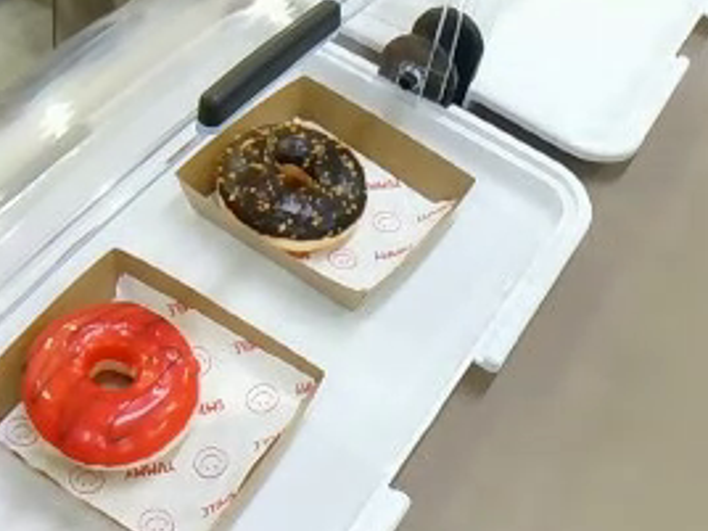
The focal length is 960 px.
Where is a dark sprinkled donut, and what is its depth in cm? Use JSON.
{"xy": [291, 183], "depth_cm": 55.7}
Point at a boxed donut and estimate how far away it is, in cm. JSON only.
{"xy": [413, 191], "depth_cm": 61.2}
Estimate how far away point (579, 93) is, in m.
0.721
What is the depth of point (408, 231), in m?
0.591
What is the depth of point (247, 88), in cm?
36.0
